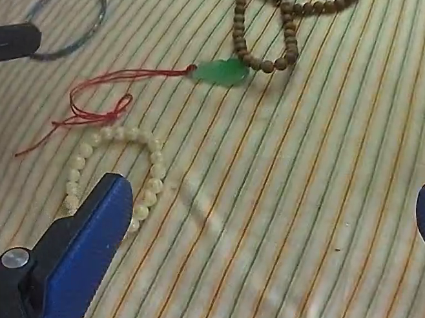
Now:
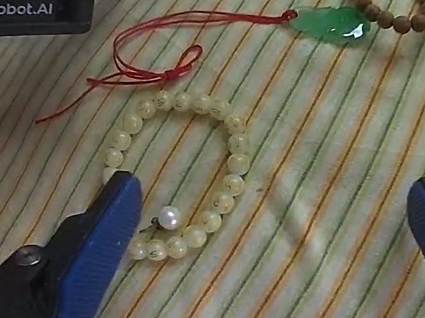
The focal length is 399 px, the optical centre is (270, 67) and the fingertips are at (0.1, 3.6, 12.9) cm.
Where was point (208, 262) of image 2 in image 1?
[141, 242]
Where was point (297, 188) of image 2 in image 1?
[200, 185]
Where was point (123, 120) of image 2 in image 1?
[79, 149]
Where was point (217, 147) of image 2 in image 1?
[144, 162]
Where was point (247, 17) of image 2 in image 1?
[163, 72]
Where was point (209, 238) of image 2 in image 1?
[141, 224]
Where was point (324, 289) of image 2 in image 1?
[223, 255]
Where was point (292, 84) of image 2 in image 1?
[195, 115]
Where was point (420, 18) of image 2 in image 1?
[281, 61]
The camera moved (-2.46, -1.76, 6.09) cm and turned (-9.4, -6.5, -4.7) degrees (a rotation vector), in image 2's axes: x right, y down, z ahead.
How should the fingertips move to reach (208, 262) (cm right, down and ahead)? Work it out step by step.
In image 1: (141, 242)
Lens distortion: large, but it has little effect on this depth
With the camera's turn undone = (141, 242) rotated by (9.4, 6.5, 4.7) degrees = (185, 156)
Parallax in y = 156 - 262 = -106 px
Pixels from centre = 156 - 67 = 89 px
Depth = (focal length * move down - pixels from centre * move ahead) / parallax = (399 * (-1.76) - 89 * 6.09) / (-106) = (-702.24 - 542.01) / (-106) = -1244.25 / (-106) = 11.7 cm
Right of the camera ≈ -2.0 cm
Down from the camera ≈ 6.3 cm
Offset = (right, down, depth) - fingertips = (-2.0, 6.3, 11.7) - (0.1, 3.6, 12.9) = (-2.1, 2.7, -1.2) cm
If I closed now, would that point be between the fingertips? no
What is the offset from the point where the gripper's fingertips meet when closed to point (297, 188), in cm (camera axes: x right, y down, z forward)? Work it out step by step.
In image 1: (200, 185)
Lens distortion: small
With the camera's turn undone = (200, 185) rotated by (9.4, 6.5, 4.7) degrees = (241, 111)
Parallax in y = 111 - 188 = -77 px
Pixels from centre = 111 - 67 = 44 px
Depth = (focal length * move down - pixels from centre * move ahead) / parallax = (399 * (-1.76) - 44 * 6.09) / (-77) = (-702.24 - 267.96) / (-77) = -970.2 / (-77) = 12.6 cm
Right of the camera = (x - centre x) * depth / focal length = (297 - 270) * 12.6 / 399 = 0.9 cm
Down from the camera = (y - centre y) * depth / focal length = (188 - 67) * 12.6 / 399 = 3.8 cm
Offset = (right, down, depth) - fingertips = (0.9, 3.8, 12.6) - (0.1, 3.6, 12.9) = (0.8, 0.2, -0.3) cm
If I closed now, would that point be between the fingertips? yes
